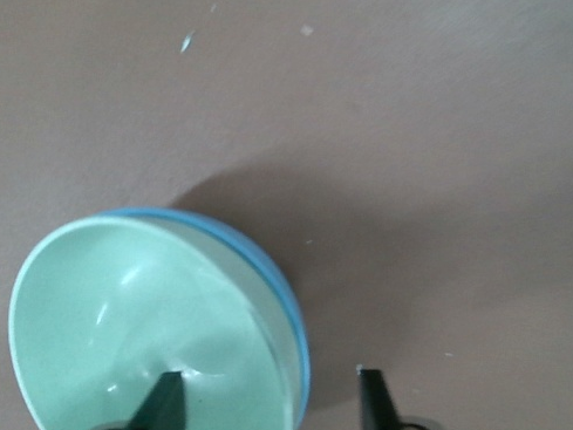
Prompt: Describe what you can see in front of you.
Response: Two nested bowls or cups, a pale green one inside a blue one, sit at the lower left on a plain brownish-grey surface. A soft shadow falls to their right, and a few small light specks are scattered about. The dark tips of my gripper show at the bottom edge.

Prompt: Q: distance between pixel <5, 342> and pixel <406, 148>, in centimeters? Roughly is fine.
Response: 25

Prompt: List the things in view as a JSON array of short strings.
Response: ["pale green bowl or cup", "blue bowl or cup", "brownish-grey surface", "small light specks", "dark gripper tips"]

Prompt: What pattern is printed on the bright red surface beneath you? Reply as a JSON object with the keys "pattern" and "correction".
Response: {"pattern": null, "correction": "The surface is a plain brownish grey, not bright red, and has no printed pattern."}

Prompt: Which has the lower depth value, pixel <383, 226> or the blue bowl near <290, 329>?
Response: blue bowl near <290, 329>

